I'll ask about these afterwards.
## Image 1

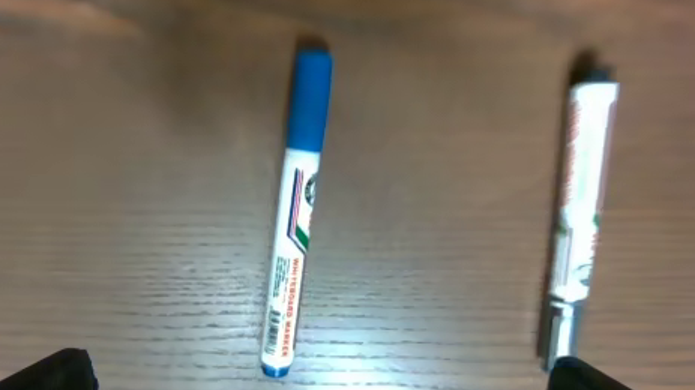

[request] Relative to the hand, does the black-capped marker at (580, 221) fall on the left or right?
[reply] right
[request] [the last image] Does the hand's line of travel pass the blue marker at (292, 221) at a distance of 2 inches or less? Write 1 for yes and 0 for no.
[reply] 1
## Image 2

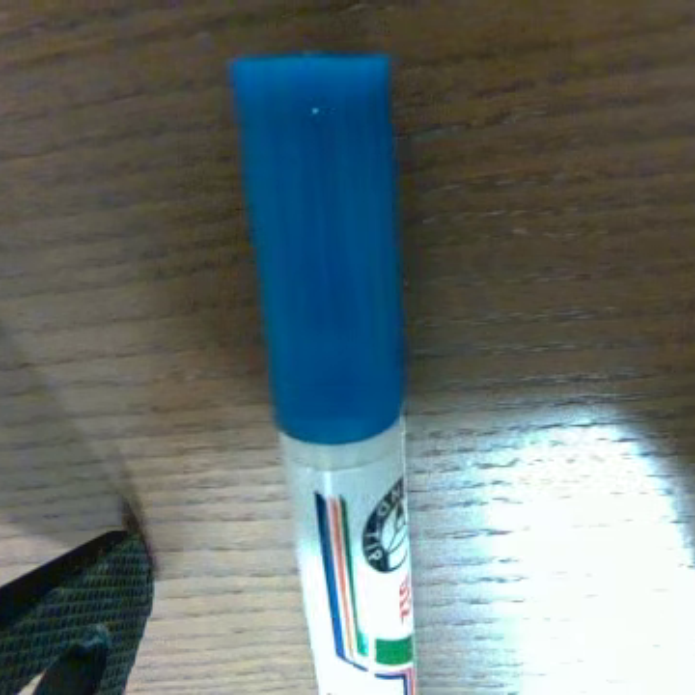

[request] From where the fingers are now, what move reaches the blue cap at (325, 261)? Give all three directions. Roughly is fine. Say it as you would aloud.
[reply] zero inches to the left; two inches up; zero inches back
